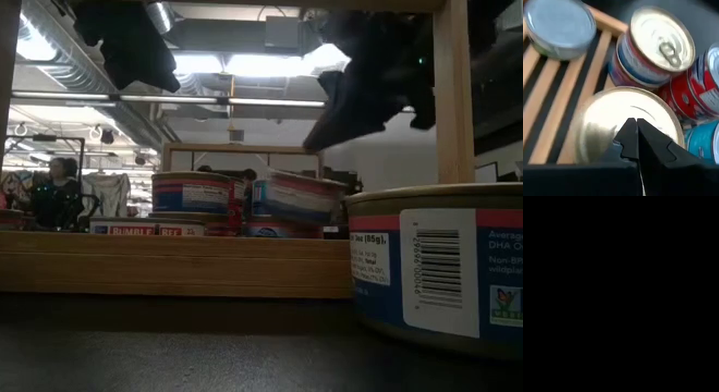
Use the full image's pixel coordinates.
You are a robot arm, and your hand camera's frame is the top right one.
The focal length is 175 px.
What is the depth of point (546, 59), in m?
0.232
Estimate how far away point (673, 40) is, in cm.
21.0
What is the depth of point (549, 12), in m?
0.220
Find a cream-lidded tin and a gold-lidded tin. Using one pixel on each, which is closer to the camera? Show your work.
Cream-lidded tin: pixel (658, 46), depth ≈ 19.8 cm
Gold-lidded tin: pixel (612, 109), depth ≈ 16.7 cm
Depths: 16.7 < 19.8
Closer to the camera: gold-lidded tin
